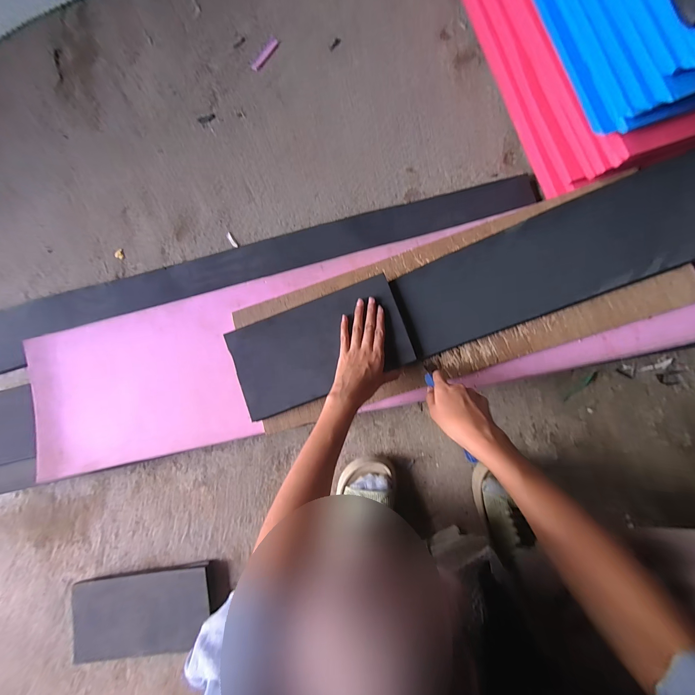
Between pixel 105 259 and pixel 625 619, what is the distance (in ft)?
3.241

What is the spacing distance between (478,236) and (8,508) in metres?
1.110

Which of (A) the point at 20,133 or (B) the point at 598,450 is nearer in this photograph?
(B) the point at 598,450

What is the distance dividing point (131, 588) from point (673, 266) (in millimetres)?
1064

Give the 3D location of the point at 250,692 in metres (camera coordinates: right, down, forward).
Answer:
(-0.055, 0.194, 0.168)

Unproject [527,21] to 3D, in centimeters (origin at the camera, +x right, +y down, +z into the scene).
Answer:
(28.1, -50.9, 46.6)

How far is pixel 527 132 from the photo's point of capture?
533 mm

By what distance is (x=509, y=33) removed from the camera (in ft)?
1.656

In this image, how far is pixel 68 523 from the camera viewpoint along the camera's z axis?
25.27 inches

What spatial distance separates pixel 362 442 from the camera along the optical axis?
575 millimetres

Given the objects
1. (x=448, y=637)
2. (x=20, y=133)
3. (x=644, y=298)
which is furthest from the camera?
(x=20, y=133)

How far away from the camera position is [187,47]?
0.716 metres

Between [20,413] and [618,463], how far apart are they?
3.996 feet

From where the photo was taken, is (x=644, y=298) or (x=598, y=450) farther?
(x=598, y=450)

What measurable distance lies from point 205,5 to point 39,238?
2.247 feet

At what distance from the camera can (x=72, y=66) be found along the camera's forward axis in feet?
2.509

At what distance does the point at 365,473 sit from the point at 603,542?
0.340 m

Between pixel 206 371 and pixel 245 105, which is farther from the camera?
pixel 245 105

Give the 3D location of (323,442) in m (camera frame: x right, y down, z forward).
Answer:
(-0.030, 0.117, 0.368)

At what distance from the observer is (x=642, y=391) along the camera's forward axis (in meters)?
0.507

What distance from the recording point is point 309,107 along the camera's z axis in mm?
648

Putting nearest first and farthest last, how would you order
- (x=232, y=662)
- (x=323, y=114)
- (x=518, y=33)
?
(x=232, y=662) < (x=518, y=33) < (x=323, y=114)

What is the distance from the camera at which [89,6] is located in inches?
30.49
